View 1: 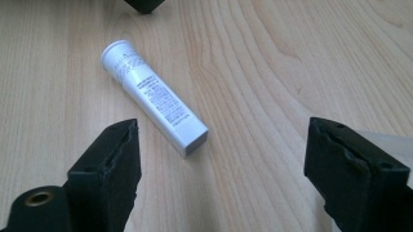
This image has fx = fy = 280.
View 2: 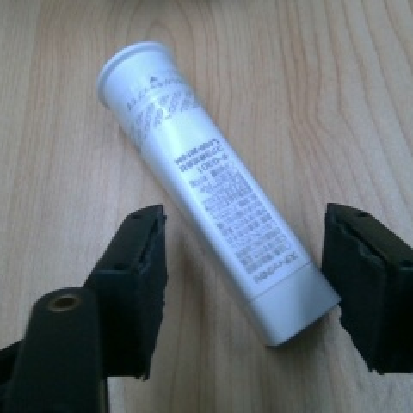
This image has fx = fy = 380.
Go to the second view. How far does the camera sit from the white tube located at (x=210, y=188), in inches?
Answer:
3.8 inches.
